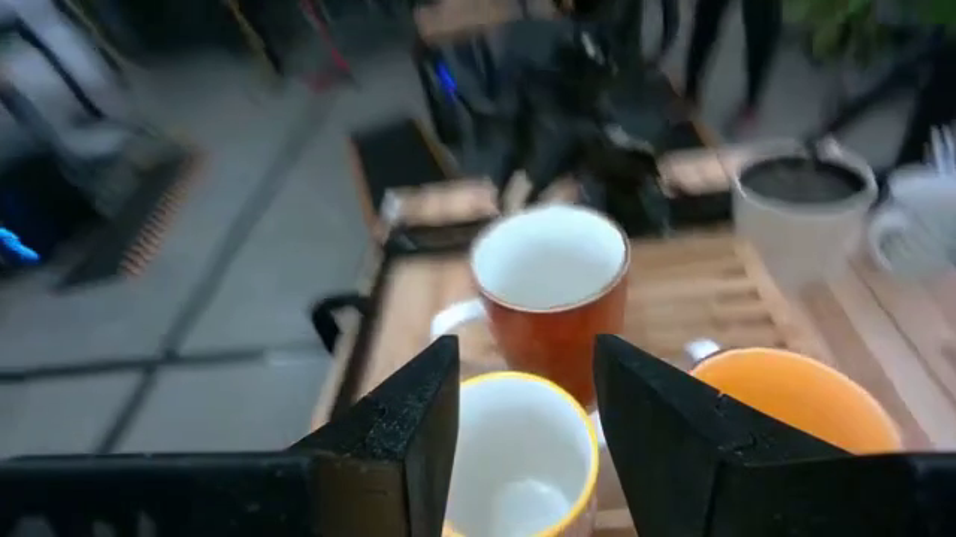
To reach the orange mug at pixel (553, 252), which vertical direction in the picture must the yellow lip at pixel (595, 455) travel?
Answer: up
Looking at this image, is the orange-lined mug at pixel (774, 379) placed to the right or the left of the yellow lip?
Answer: right
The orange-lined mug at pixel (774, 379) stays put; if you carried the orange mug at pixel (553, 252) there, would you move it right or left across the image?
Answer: right
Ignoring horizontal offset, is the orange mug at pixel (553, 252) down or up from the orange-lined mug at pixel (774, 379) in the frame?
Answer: up
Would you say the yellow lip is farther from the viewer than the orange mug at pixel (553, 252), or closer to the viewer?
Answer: closer
